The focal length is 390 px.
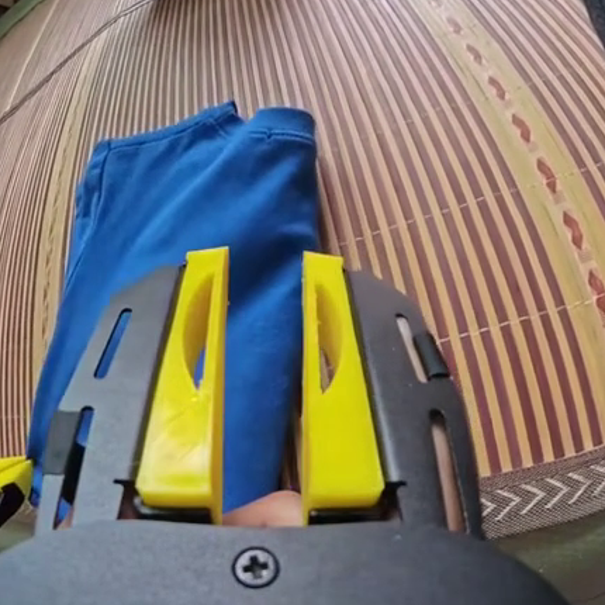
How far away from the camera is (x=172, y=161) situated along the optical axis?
0.28 meters

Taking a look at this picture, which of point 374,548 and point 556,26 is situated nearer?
point 374,548

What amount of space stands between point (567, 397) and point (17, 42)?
1.32 meters

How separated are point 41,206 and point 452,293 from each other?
423 mm

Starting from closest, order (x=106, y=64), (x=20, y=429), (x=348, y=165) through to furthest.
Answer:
(x=348, y=165) → (x=20, y=429) → (x=106, y=64)

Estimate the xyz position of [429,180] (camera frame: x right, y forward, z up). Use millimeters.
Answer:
(77, 221, 71)

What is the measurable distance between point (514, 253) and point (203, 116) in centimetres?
24.0

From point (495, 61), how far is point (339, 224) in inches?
6.34

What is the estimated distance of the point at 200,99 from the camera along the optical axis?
32.2 centimetres

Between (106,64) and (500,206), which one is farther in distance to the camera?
(106,64)

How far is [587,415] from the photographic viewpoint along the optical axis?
0.528 ft

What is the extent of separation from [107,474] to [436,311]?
0.18 m

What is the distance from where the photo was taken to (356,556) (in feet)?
0.16

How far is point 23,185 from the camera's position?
0.41m

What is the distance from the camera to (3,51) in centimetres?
80.1

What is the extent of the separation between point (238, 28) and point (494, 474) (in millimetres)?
428

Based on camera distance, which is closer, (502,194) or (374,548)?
(374,548)

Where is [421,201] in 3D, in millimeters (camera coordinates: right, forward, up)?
(70, 221, 58)

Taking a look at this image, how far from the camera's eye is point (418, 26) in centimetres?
25.2

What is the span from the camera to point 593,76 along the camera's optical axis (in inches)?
7.42

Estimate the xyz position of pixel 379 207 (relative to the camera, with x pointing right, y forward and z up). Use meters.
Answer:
(0.046, 0.229, 0.056)

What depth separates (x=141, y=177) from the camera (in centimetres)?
28.6

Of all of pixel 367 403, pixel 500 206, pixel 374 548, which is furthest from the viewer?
pixel 500 206
